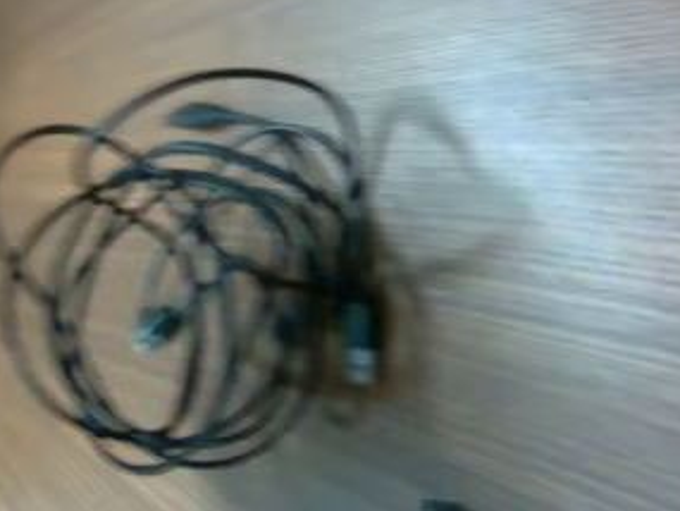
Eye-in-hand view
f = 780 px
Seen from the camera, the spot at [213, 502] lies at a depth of 36.0 centimetres.
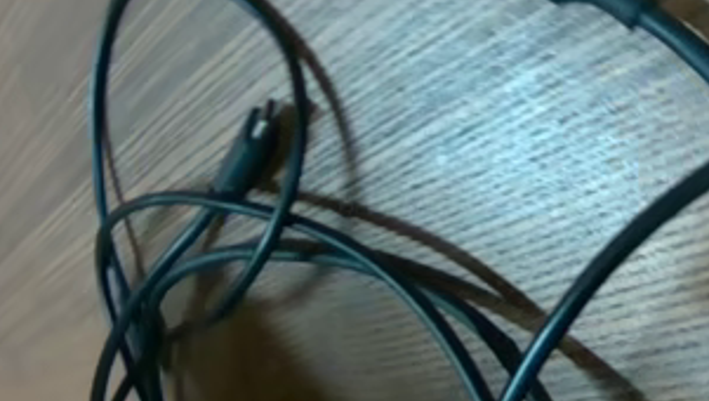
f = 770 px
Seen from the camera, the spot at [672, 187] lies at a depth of 11.4 centimetres.
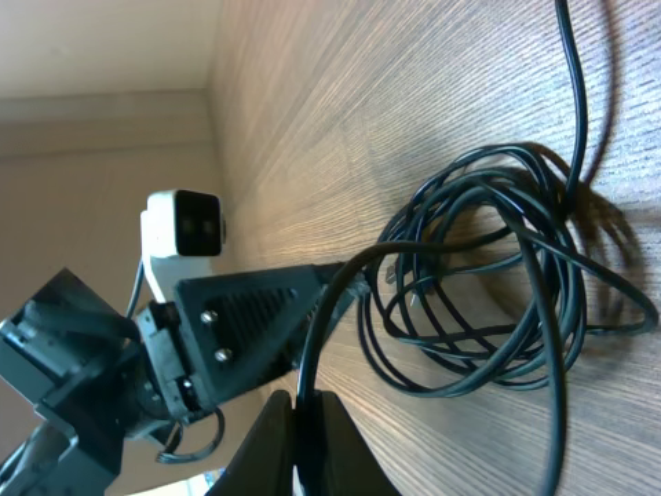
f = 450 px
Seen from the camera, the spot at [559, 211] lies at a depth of 17.5 centimetres.
